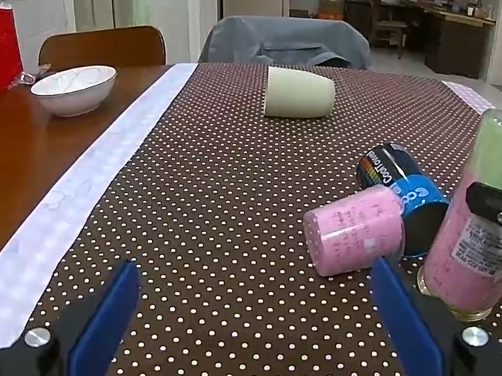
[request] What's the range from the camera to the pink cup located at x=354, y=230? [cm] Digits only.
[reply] 25.9
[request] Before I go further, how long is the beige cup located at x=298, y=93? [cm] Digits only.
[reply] 10.8
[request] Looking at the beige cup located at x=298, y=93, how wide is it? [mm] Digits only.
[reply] 74
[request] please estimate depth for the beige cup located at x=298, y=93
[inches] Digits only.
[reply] 20.7
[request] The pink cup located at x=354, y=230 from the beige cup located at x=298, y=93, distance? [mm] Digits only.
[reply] 309
